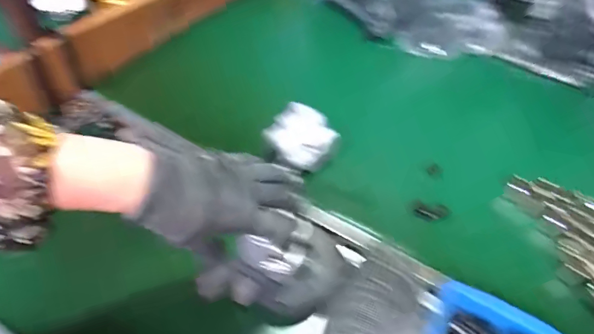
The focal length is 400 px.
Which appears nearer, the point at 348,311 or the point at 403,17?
the point at 348,311

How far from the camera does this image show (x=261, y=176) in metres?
0.36

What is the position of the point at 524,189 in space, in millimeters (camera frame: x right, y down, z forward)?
(309, 31, 548)

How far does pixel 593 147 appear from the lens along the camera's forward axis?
2.874ft

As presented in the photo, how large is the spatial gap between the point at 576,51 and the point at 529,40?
92 mm

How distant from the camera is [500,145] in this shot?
914 millimetres

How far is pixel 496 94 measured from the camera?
34.04 inches

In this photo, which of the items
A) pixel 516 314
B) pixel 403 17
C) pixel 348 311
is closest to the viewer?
pixel 348 311

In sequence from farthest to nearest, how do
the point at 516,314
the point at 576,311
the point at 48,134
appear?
the point at 576,311 > the point at 516,314 > the point at 48,134

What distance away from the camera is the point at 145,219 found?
11.77 inches

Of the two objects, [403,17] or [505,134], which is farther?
[505,134]

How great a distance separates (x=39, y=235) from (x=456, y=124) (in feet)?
2.72

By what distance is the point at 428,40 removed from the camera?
84.6 cm

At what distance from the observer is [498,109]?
2.898 ft

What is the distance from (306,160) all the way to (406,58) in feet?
1.24

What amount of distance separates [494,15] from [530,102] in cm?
20.2

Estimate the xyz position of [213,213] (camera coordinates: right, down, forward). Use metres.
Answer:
(-0.066, 0.036, 0.318)

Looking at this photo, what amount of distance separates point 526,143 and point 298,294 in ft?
2.42

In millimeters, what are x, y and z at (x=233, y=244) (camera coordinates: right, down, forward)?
(-61, 74, 388)

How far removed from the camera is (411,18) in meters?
0.83

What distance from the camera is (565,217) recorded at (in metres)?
0.53

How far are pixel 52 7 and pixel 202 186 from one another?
624mm

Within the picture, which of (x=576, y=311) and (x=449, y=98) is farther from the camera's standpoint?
(x=449, y=98)
